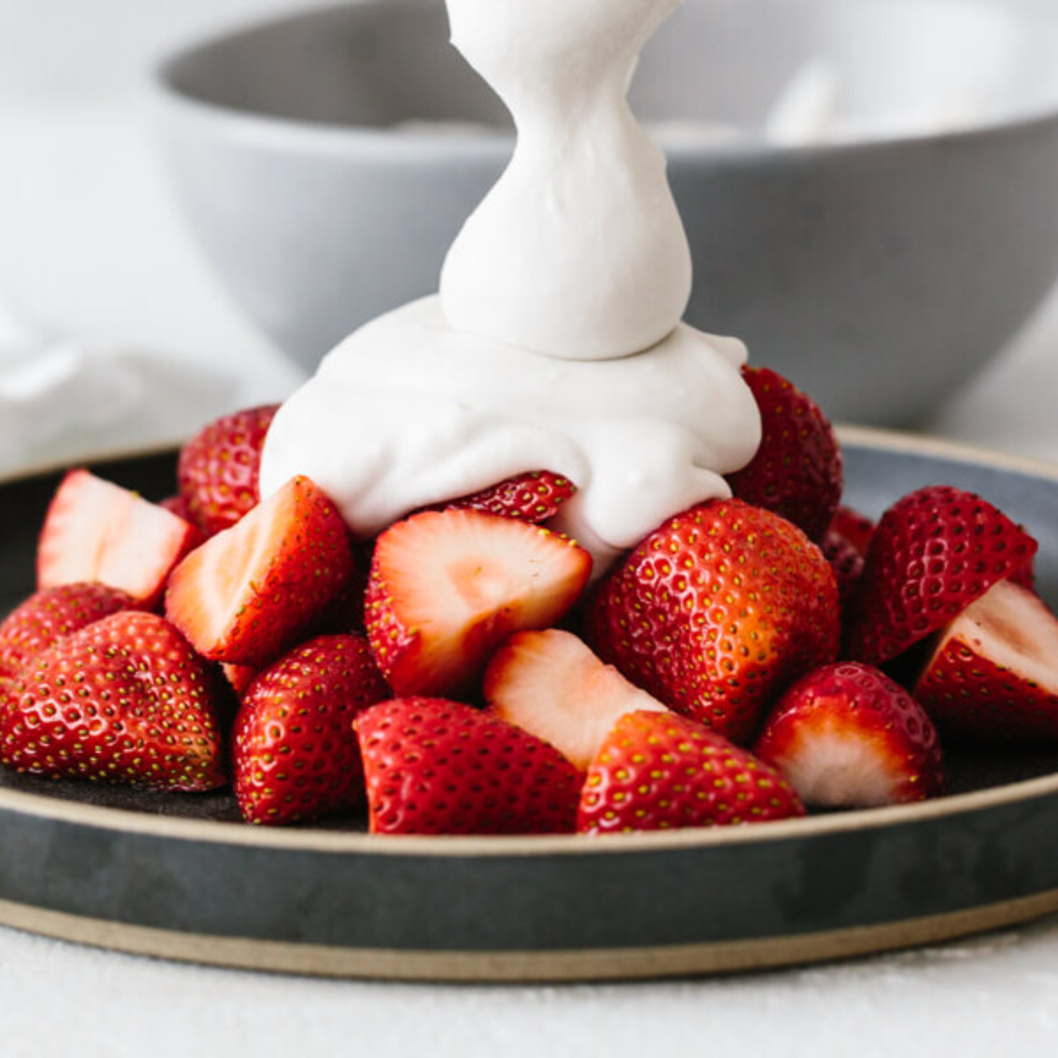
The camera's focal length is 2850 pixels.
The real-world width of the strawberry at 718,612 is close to 3.6 centimetres.
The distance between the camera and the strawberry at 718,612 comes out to 40.4 centimetres.
